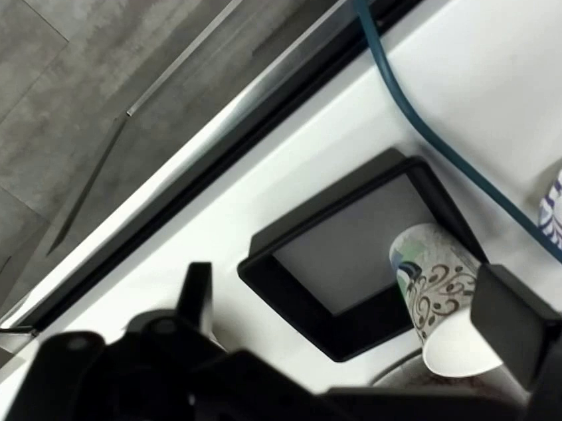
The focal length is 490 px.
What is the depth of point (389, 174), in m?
0.359
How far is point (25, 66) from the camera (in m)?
1.227
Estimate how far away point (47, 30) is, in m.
1.180
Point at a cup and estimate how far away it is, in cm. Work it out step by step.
Position in the image: (434, 263)
Edge pixels: (423, 224), (469, 376)
Size in pixels = √((469 − 423)² + (376 − 224)²) = 159 px
True size ≈ 13.2 cm
Distance from the camera = focal length × true size ÷ size in pixels = 490 × 13.2 ÷ 159 = 40.7 cm
